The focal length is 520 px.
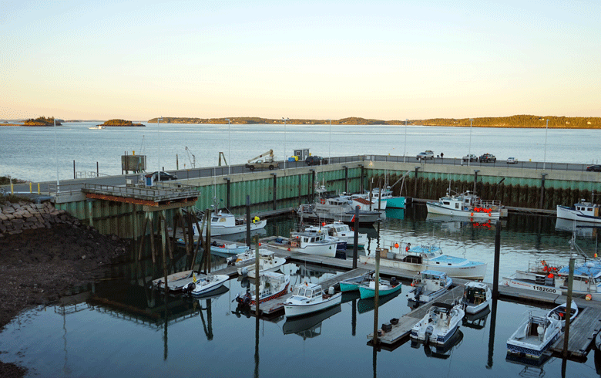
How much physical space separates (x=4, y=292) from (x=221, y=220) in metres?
22.9

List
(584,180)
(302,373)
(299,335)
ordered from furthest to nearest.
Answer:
(584,180) > (299,335) > (302,373)

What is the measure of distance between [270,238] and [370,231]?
1494cm

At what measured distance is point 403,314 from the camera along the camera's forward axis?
3356 cm

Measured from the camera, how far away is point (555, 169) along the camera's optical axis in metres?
72.1

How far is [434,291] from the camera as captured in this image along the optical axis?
35625mm

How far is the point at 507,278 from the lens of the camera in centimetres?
3728

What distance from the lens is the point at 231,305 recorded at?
114ft

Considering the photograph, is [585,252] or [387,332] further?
[585,252]

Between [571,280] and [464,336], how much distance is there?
702 cm

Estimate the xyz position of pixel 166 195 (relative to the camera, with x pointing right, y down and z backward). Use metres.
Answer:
(-10.72, 0.52, -41.25)

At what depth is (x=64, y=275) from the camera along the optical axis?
122ft

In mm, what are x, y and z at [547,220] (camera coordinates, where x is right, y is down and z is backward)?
(30943, 3910, -64812)

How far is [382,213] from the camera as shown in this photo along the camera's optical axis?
69500 mm

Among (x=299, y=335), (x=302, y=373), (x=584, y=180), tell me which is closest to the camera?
(x=302, y=373)

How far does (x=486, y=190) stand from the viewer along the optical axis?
2896 inches

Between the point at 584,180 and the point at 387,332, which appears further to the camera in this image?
the point at 584,180

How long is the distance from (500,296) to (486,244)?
17980mm

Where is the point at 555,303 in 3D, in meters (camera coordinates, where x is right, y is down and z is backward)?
(16.65, 7.46, -33.72)

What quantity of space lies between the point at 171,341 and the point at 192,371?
4174 millimetres

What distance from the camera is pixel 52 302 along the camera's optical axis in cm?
3288

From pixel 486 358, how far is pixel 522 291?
372 inches

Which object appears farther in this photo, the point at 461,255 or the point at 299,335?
the point at 461,255
